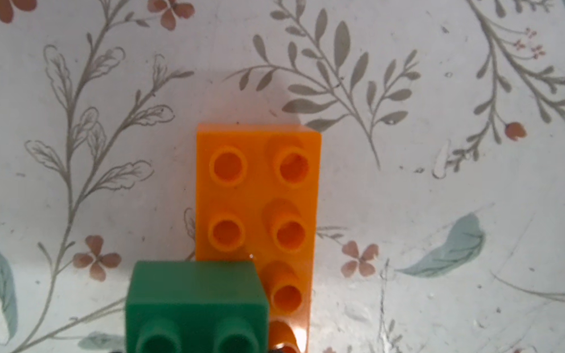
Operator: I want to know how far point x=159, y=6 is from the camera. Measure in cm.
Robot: about 10 centimeters
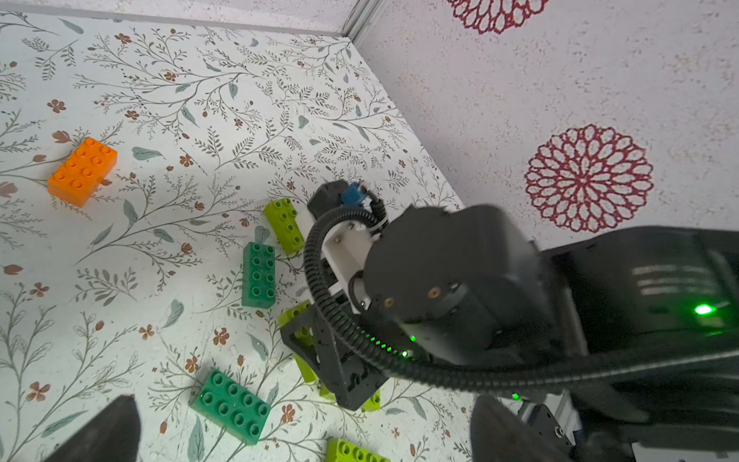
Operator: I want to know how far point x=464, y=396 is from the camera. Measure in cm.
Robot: about 49 centimeters
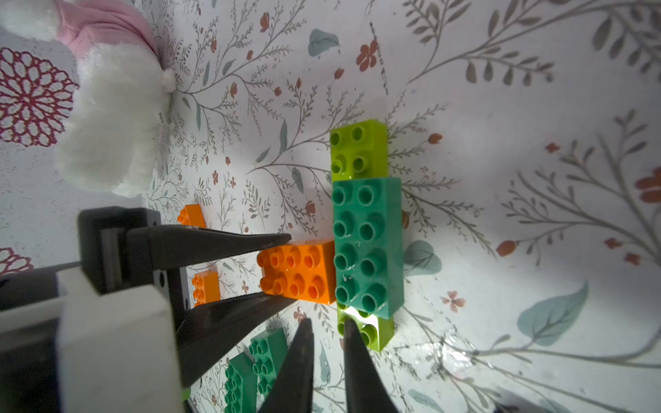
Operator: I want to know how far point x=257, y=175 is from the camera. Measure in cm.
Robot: about 24 centimeters
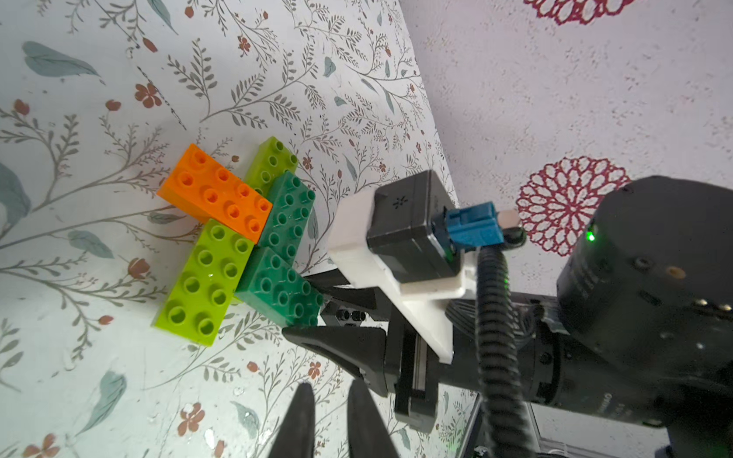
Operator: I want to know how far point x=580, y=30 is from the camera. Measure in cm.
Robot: about 49 centimeters
